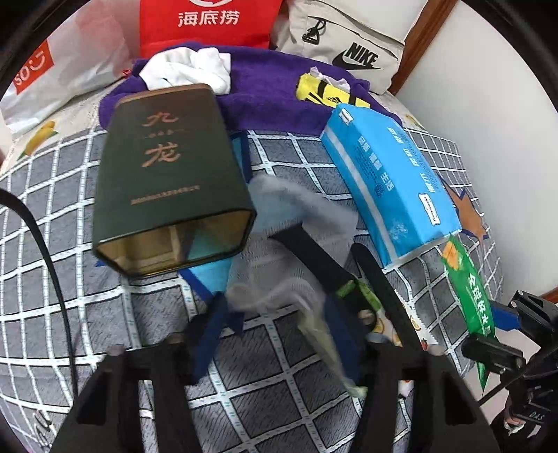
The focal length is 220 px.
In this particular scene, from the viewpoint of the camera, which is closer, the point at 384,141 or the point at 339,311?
the point at 339,311

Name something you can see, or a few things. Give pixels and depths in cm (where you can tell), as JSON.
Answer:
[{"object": "dark green tin", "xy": [171, 178], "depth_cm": 8.5}, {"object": "checked bed", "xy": [70, 209]}]

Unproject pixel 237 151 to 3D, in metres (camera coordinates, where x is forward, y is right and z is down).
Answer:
(0.180, -0.034, -0.083)

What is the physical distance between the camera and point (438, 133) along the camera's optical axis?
18.77 inches

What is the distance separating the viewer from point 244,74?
0.25 meters

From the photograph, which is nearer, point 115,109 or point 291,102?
point 115,109

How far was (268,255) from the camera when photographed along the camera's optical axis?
150 millimetres

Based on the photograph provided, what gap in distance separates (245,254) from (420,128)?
0.55 m

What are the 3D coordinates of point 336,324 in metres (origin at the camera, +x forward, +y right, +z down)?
(0.091, 0.028, 0.038)

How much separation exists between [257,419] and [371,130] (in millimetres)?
242

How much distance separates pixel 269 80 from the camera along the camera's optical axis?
0.25m

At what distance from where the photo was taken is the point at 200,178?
89 millimetres

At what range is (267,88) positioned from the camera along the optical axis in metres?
0.24

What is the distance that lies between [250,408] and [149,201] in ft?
0.42

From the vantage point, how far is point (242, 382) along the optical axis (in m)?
0.11

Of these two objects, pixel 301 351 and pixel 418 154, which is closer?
pixel 301 351

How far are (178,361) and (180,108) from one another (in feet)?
0.44

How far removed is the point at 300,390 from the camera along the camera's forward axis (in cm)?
11.5
